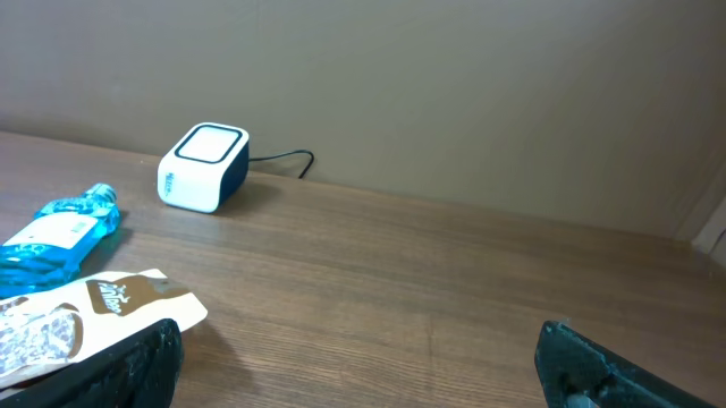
(1) What's the horizontal offset of the bottle at pixel 47,249 from the tool tip in this view (centimeters)?
Solution: Roughly 28.4 centimetres to the left.
(2) Could you estimate how far the bottle at pixel 47,249 is from the camera (centimeters)?
Solution: Close to 32.9 centimetres.
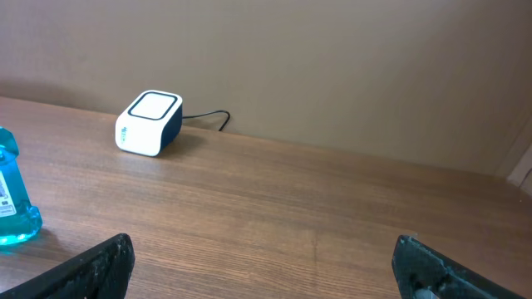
(3) What's the horizontal offset of the bottle at pixel 21,221 from the tool tip in this view (centimeters)?
Solution: Roughly 25.7 centimetres to the left.
(4) Could you estimate how far the bottle at pixel 21,221 is from the camera (centimeters)?
Solution: Close to 28.2 centimetres.
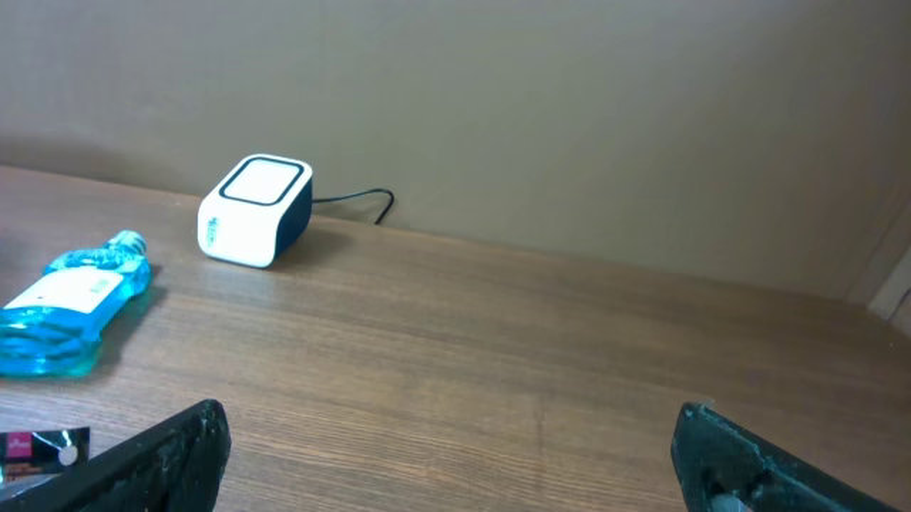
(5) What's the horizontal offset of the bottle at pixel 54,319 from the tool tip in this view (centimeters)?
Solution: Roughly 28.4 centimetres to the left.
(6) Could you estimate how far the bottle at pixel 54,319 is from the camera (centimeters)?
Solution: Close to 32.6 centimetres.
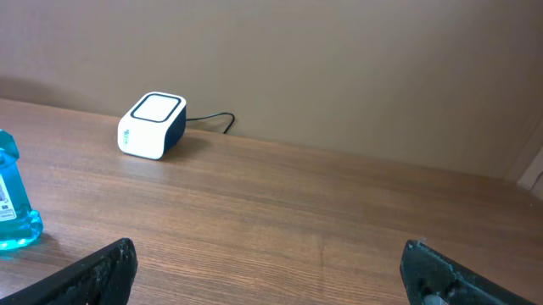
(7) What's the horizontal offset of the blue bottle at pixel 21,224 from the tool tip in this view (centimeters)?
Solution: Roughly 26.0 centimetres to the left.
(8) Could you estimate how far the blue bottle at pixel 21,224 is from the camera (centimeters)?
Solution: Close to 28.6 centimetres.
